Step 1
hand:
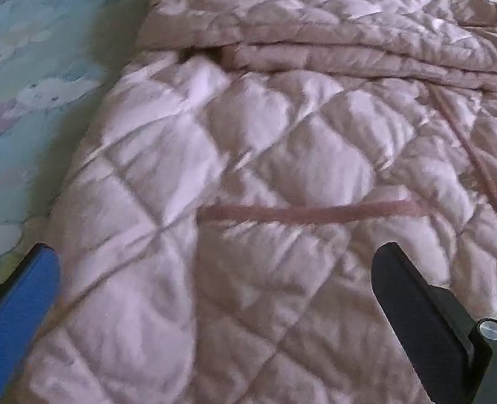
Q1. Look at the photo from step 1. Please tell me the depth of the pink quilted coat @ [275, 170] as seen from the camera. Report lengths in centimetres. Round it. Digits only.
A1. 23

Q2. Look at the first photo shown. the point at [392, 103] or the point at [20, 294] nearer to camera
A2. point at [20, 294]

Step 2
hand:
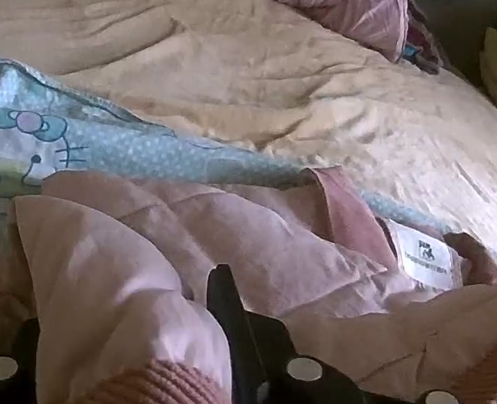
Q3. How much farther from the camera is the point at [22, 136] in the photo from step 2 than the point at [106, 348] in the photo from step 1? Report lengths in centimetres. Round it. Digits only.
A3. 12

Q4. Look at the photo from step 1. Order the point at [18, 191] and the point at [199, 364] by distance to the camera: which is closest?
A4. point at [199, 364]

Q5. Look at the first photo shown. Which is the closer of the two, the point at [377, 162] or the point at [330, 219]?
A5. point at [330, 219]

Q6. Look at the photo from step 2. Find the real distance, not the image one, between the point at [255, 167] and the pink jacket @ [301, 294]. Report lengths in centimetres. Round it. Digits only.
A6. 16

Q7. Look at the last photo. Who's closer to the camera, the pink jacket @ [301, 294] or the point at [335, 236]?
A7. pink jacket @ [301, 294]

